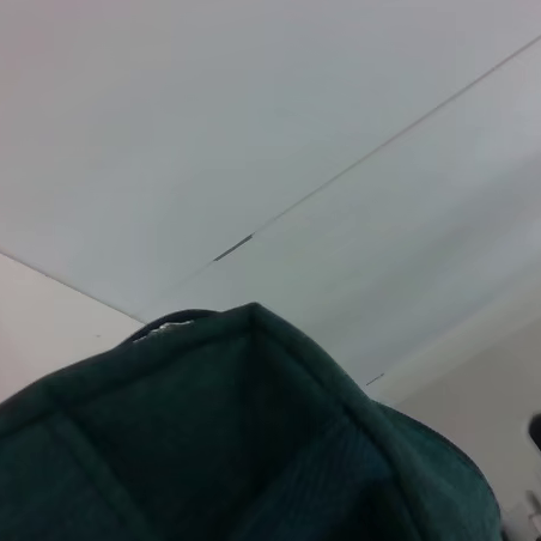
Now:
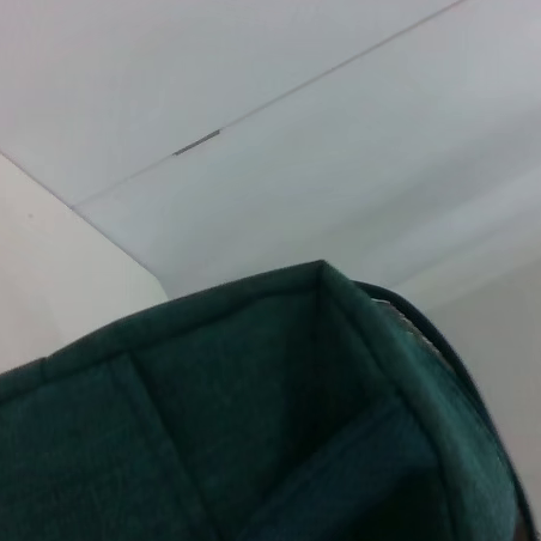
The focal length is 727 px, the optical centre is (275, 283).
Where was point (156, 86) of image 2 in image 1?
[187, 215]
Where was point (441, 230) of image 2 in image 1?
[478, 279]
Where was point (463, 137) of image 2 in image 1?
[478, 201]
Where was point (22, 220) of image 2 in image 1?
[88, 341]
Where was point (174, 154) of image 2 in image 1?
[211, 262]
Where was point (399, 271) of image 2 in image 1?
[444, 319]
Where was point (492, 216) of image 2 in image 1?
[527, 258]
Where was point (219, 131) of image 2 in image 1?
[251, 235]
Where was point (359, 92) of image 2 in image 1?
[368, 185]
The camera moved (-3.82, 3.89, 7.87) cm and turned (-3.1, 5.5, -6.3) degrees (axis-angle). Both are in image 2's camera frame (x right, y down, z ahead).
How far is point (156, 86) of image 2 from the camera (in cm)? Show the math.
Same point in image 1: (187, 215)
Lens distortion: small
Without the rotation = (187, 215) rotated by (3.1, -5.5, 6.3) degrees = (125, 160)
Shift in y = 160 - 86 = 74 px
Pixels from centre = 160 - 283 = -123 px
Depth = (focal length * move down - pixels from centre * move ahead) / shift = (727 * 3.89 - (-123) * 7.87) / 74 = (2828.03 - (-968.01)) / 74 = 3796.04 / 74 = 51.3 cm
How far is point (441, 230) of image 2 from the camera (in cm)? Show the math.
Same point in image 1: (478, 279)
Lens distortion: small
Without the rotation = (478, 279) rotated by (3.1, -5.5, 6.3) degrees = (406, 258)
Shift in x = 406 - 441 = -35 px
Pixels from centre = 406 - 275 = 131 px
Depth = (focal length * move right - pixels from centre * move ahead) / shift = (727 * (-3.82) - 131 * 7.87) / (-35) = (-2777.14 - 1030.97) / (-35) = -3808.11 / (-35) = 108.8 cm
